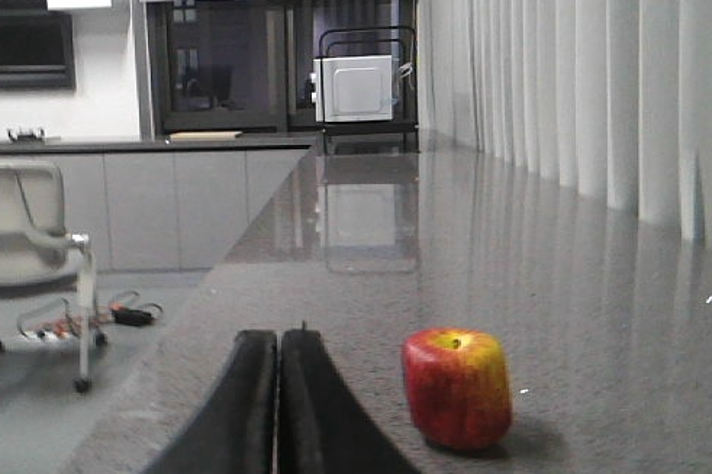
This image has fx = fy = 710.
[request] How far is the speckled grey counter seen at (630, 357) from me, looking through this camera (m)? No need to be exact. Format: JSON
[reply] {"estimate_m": 0.58}
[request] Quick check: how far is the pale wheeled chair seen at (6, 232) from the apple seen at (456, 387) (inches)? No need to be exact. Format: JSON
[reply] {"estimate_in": 96}
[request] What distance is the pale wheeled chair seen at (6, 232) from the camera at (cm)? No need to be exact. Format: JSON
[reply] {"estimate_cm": 260}
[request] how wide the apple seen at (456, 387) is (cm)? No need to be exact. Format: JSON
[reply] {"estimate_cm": 6}
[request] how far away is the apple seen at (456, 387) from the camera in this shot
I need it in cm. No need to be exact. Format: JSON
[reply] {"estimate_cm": 42}
